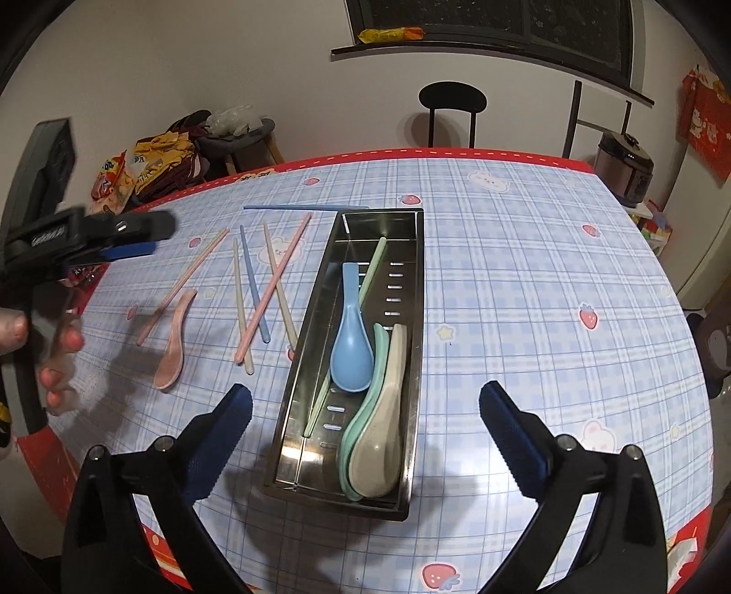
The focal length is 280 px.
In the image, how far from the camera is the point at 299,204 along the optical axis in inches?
15.61

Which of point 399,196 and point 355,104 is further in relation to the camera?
point 355,104

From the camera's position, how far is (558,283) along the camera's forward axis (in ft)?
0.835

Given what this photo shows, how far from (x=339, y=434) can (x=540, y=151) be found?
57.15 inches

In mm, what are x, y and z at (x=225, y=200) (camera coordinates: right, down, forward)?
(-265, -199, 471)

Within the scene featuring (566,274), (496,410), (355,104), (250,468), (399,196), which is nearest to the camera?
(496,410)

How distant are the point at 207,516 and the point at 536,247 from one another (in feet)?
1.481

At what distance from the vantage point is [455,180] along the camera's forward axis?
387 mm

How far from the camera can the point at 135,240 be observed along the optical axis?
0.117 metres

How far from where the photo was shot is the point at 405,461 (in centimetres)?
15.5

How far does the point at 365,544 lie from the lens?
15.2 cm

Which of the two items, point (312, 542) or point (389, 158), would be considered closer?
point (312, 542)

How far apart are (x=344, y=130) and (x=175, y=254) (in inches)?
39.14

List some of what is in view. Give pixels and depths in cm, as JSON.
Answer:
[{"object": "table", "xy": [526, 284], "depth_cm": 26.1}, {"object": "metal tray", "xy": [412, 366], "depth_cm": 19.5}]

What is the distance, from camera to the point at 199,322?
0.989 feet

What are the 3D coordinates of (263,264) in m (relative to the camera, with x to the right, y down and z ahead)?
(-0.127, -0.050, 0.339)

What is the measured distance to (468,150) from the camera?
44.9 centimetres

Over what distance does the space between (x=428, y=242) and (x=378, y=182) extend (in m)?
0.159
